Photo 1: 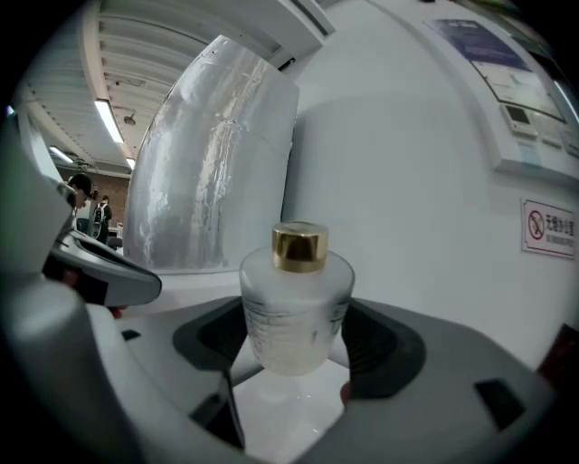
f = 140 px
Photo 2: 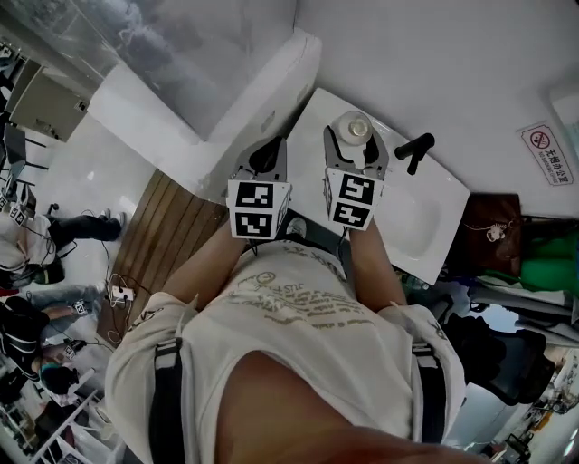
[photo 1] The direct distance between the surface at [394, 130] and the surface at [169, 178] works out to 52 centimeters.
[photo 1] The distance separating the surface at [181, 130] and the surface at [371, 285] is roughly 52 centimeters.
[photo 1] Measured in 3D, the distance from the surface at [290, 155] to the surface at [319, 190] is 21 centimeters.
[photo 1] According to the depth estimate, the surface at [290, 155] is 48 centimeters from the camera.
